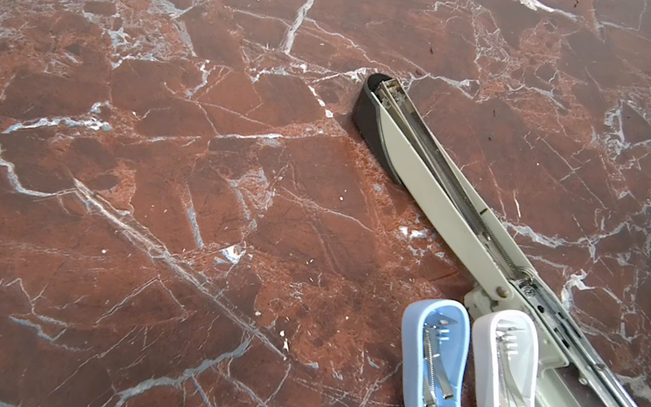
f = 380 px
camera range to the spot at pixel (592, 258): 29.6 centimeters
camera range to the spot at pixel (521, 368): 19.9 centimeters
camera range to the spot at pixel (601, 50): 43.7 centimeters
camera range to the spot at pixel (123, 133): 20.8 centimeters
